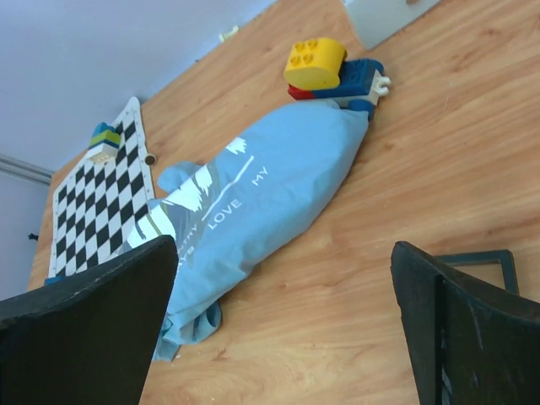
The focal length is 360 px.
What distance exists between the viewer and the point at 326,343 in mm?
334

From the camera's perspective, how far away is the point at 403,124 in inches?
13.87

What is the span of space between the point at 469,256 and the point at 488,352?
0.758 ft

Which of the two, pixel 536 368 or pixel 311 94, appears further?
pixel 311 94

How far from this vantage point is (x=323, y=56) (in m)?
0.339

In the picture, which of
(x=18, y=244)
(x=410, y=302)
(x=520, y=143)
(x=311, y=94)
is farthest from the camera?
(x=18, y=244)

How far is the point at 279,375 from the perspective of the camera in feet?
1.168

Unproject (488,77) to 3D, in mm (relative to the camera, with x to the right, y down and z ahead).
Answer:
(199, -114, 311)

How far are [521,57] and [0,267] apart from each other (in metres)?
1.024

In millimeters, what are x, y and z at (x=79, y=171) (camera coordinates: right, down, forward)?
(-425, -69, 844)

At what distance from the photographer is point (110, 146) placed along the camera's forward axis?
741 millimetres

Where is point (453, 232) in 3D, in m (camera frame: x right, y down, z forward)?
(0.154, 0.025, 0.291)

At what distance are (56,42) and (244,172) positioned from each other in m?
0.463

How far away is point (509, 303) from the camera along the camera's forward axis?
0.077 metres

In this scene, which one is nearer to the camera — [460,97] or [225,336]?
[460,97]

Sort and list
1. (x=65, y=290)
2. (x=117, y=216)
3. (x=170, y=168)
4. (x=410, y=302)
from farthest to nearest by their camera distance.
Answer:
1. (x=117, y=216)
2. (x=170, y=168)
3. (x=410, y=302)
4. (x=65, y=290)

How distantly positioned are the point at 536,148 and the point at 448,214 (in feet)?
0.275

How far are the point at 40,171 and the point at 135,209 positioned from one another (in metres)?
0.502

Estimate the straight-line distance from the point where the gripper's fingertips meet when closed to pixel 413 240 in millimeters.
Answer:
203

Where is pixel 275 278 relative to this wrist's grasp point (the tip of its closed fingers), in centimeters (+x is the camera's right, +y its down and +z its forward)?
(0.2, 6.5, 24.7)

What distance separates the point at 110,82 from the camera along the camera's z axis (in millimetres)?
726

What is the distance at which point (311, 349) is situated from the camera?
0.342 meters

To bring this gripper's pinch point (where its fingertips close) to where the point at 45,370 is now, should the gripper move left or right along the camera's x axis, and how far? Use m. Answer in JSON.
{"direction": "left", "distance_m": 0.051}

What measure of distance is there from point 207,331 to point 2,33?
1.973 feet

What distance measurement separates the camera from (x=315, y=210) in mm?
365

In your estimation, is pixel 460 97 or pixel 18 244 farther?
pixel 18 244

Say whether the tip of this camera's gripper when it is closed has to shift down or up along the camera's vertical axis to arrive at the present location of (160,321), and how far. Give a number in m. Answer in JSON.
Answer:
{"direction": "down", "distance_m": 0.027}
